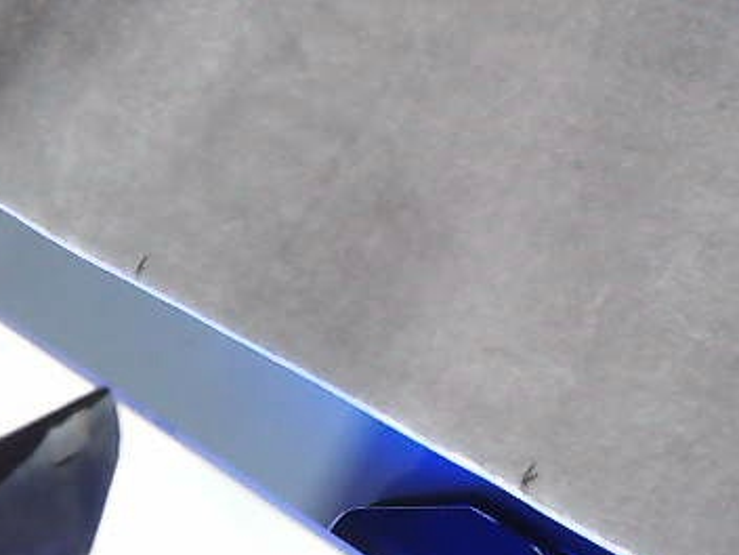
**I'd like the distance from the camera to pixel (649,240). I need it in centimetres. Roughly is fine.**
36 centimetres

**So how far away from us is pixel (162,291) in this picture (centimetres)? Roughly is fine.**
46 centimetres

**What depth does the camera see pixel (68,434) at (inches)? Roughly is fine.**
5 inches

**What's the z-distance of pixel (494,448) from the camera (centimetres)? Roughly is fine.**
36 centimetres

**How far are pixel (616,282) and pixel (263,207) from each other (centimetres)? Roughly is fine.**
17 centimetres

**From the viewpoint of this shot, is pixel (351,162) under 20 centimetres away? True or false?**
false

